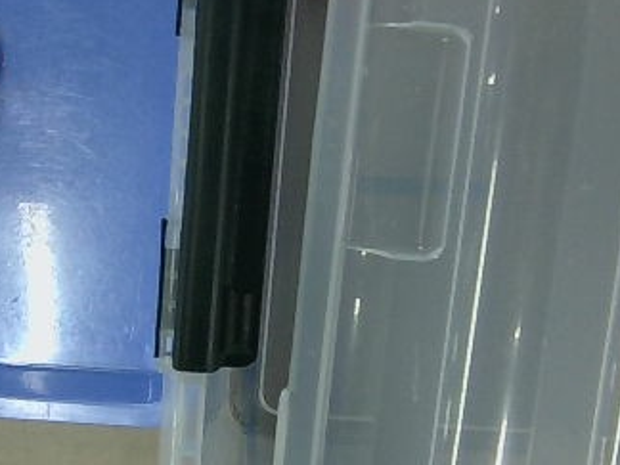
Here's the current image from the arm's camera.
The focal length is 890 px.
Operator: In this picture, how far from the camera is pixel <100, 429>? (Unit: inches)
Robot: Its depth is about 19.8 in.
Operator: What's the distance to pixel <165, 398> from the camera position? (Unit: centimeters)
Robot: About 33.8 cm.
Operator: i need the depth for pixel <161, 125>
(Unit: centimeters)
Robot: I'd estimate 48.9 cm.
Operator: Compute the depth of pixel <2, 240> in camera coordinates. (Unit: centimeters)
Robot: Around 48.7 cm.
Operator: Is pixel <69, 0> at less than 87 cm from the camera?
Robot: Yes
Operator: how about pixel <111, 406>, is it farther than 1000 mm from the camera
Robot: No
